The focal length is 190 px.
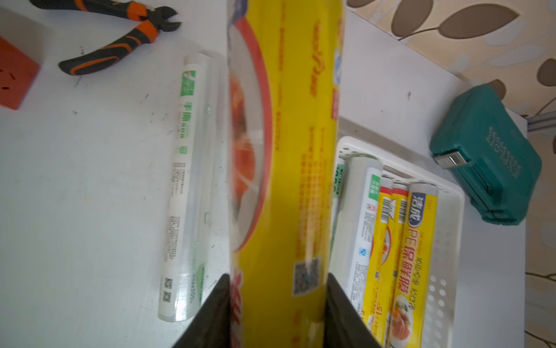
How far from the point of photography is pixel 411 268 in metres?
0.296

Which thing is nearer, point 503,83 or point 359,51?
point 359,51

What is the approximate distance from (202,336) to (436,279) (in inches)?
16.12

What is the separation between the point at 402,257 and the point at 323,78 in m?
0.346

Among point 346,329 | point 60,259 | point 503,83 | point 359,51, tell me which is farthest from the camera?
point 503,83

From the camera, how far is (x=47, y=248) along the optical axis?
22.0 cm

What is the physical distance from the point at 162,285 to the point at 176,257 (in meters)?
0.033

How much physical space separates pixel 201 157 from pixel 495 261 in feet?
2.201

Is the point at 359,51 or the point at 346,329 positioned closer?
the point at 346,329

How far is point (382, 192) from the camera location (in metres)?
0.326

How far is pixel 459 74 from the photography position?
0.485m

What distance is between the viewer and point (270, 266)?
0.216 ft

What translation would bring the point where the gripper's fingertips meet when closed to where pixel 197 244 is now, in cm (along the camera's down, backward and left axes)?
(3.0, -13.6, 9.6)

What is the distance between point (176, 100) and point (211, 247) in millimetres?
201

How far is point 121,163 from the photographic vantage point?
250 millimetres

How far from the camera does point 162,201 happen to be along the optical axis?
10.25 inches

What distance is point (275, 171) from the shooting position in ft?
0.207

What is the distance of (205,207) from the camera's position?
0.802 feet

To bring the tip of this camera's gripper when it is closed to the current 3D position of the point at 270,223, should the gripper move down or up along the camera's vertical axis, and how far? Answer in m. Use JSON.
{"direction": "up", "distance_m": 0.035}

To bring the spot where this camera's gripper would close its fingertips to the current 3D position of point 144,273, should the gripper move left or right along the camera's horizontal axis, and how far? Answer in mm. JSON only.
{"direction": "left", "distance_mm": 170}

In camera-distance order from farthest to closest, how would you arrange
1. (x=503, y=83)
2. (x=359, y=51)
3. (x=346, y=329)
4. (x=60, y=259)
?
1. (x=503, y=83)
2. (x=359, y=51)
3. (x=60, y=259)
4. (x=346, y=329)

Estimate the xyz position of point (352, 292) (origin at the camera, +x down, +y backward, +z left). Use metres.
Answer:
(0.136, -0.236, -0.092)

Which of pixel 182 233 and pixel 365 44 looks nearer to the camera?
pixel 182 233

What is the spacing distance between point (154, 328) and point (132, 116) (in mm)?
258

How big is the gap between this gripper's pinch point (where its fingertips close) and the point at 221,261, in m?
0.210

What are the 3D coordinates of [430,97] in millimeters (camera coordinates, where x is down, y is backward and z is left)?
(-160, -438, -347)

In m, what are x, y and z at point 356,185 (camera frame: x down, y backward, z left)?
(0.016, -0.264, -0.108)
